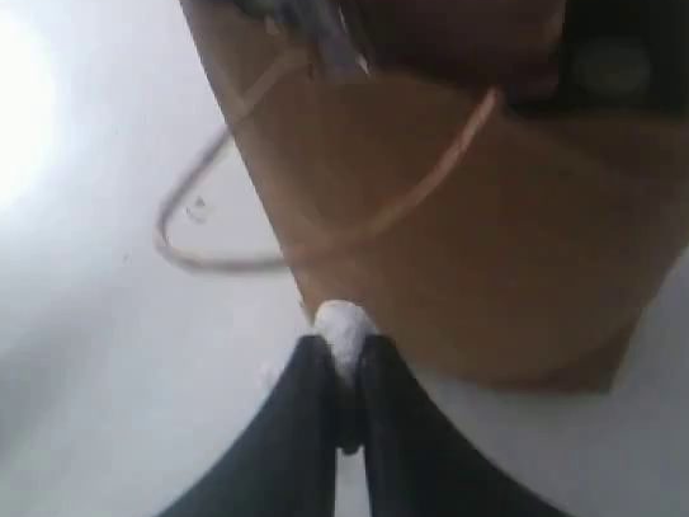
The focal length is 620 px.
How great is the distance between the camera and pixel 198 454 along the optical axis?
1.369 feet

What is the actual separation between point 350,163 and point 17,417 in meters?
0.351

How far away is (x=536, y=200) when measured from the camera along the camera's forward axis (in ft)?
0.711

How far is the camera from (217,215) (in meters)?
0.534

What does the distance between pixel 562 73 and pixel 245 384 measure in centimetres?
28.4

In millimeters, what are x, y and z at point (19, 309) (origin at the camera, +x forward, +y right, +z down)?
(504, -260, 40)

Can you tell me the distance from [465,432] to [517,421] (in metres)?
0.033

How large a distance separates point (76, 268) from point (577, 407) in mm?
396

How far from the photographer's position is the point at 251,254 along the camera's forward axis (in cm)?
50.5

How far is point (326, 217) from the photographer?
0.271m

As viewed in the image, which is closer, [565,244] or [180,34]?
[565,244]

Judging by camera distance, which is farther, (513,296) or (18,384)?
(18,384)

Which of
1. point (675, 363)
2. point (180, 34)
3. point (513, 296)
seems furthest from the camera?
point (180, 34)

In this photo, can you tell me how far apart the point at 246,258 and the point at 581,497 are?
285 mm

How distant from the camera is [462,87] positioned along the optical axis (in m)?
0.296

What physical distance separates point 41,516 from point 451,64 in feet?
1.213

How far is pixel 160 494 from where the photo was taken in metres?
0.406

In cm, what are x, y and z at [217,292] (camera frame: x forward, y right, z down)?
(48.8, -9.9, 2.7)

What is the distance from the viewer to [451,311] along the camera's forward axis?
0.302 meters

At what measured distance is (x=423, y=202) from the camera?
234 millimetres

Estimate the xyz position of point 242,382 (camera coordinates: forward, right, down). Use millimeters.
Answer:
(442, -71, 86)

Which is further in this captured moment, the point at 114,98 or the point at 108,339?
the point at 114,98

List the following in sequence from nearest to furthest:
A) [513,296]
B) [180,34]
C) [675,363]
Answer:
1. [513,296]
2. [675,363]
3. [180,34]
